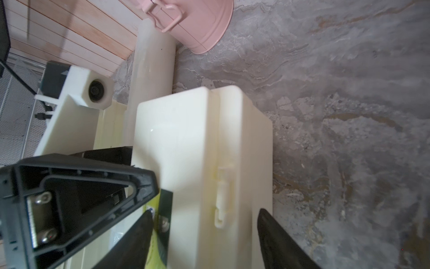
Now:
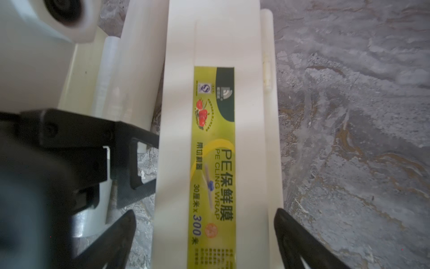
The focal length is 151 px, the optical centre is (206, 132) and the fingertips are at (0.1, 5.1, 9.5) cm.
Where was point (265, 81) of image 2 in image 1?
[211, 203]
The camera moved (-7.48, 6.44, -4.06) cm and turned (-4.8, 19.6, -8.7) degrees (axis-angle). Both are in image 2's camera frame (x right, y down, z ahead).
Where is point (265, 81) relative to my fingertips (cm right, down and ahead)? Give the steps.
Same point in image 1: (211, 203)
Lens distortion: small
Without the rotation = (211, 203) rotated by (4.8, -19.6, 8.7) degrees = (148, 188)
Disparity in x = 148 - 265 = -117 px
Pixels from centre = 148 - 206 = -58 px
Depth = (focal length · move right - pixels from centre · move ahead) / disparity = (151 · (-7.48) - (-58) · (-4.06)) / (-117) = (-1129.48 - 235.48) / (-117) = -1364.96 / (-117) = 11.7 cm
Right of the camera ≈ 4.5 cm
Down from the camera ≈ -3.7 cm
Offset = (right, down, depth) - fingertips = (4.5, -3.7, 11.7) - (0.1, 5.1, 9.5) = (4.4, -8.8, 2.2) cm
Would closing now pinch that exact spot? no
